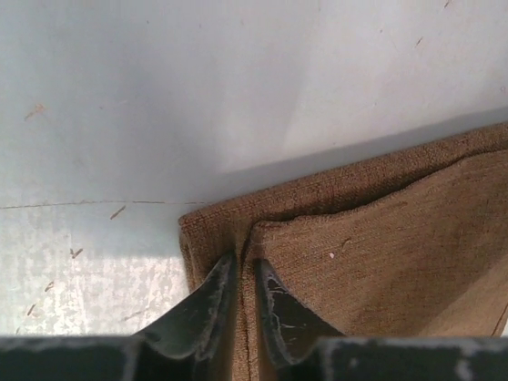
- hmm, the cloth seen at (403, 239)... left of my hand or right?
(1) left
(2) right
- (2)
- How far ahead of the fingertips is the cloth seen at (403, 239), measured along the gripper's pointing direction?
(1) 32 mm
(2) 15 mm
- (1)
